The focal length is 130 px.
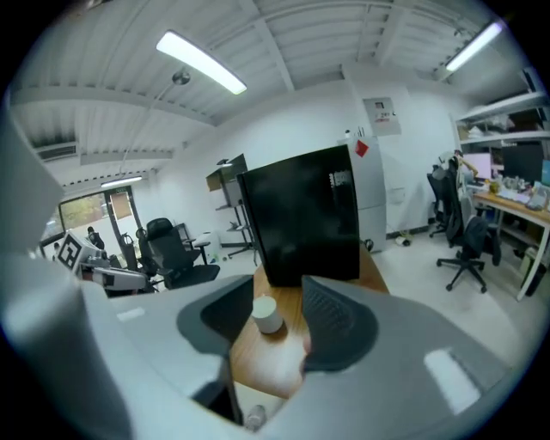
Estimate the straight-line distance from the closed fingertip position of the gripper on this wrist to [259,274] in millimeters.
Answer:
601

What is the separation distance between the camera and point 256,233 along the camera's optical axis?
1.584ft

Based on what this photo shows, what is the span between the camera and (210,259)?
2579 mm

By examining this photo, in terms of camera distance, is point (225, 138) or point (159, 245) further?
point (225, 138)

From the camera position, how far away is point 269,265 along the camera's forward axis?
509mm

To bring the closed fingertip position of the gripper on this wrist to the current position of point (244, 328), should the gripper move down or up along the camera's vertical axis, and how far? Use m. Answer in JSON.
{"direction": "down", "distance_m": 0.327}

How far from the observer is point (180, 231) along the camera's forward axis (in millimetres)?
3286

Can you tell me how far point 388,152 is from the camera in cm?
134.9

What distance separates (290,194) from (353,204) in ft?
0.636

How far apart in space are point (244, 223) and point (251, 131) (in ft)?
5.542

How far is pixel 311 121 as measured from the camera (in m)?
1.702

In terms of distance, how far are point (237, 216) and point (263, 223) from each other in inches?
80.25

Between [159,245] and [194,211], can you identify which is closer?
[159,245]

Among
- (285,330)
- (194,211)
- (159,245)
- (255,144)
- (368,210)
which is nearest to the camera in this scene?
(285,330)

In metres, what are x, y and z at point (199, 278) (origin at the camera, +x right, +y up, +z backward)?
(-0.819, -0.674, -1.201)

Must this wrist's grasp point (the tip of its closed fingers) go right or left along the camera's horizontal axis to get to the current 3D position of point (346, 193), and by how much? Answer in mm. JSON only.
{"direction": "right", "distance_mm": 215}

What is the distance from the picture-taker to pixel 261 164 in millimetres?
2147

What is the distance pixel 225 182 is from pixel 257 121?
1219mm

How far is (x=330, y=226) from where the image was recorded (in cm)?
39.3

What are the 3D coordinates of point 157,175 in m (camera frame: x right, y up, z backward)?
(-3.849, 1.324, -3.253)

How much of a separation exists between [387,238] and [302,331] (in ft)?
6.905

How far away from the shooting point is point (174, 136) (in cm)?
216.3

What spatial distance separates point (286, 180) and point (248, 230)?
2.074 m

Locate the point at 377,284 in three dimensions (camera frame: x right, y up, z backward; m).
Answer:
(0.378, -0.252, -0.377)

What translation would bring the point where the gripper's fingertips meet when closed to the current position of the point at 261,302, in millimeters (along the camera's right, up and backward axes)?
(-37, -212, -250)

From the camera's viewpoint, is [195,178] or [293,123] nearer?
[293,123]

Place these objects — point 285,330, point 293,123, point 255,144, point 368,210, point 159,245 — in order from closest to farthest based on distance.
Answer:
point 285,330 < point 159,245 < point 368,210 < point 293,123 < point 255,144
